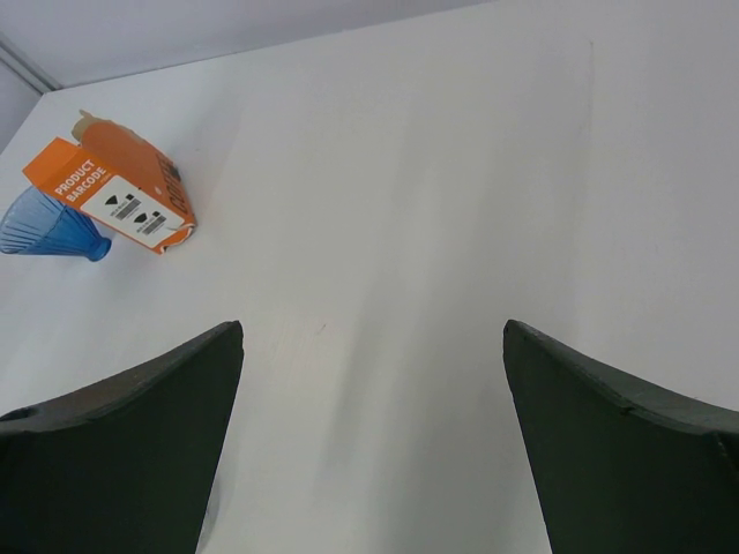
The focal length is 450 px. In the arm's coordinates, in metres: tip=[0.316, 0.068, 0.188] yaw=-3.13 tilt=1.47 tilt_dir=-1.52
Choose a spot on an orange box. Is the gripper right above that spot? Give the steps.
Orange box: at (113, 178)
Going straight down, the gripper lands at: (465, 444)
Gap right in the picture ≈ -0.266 m
Gap up in the picture ≈ 0.223 m
Picture right, in the arm's axes = (cos(yaw), sin(yaw)) = (cos(-3.13), sin(-3.13)) = (-1.000, -0.012)
Picture up, in the arm's axes = (-sin(yaw), cos(yaw)) = (0.012, -1.000)
Move = gap right × picture right + gap up × picture up = -0.266 × (-1.000, -0.012) + 0.223 × (0.012, -1.000) = (0.269, -0.220) m
Goal = tip + move = (0.316, 0.068) + (0.269, -0.220) = (0.585, -0.152) m
Distance to move = √(0.269² + (-0.220)²) = 0.348 m
Lined up (within 0.02 m)? 0.348 ≥ 0.02, so no
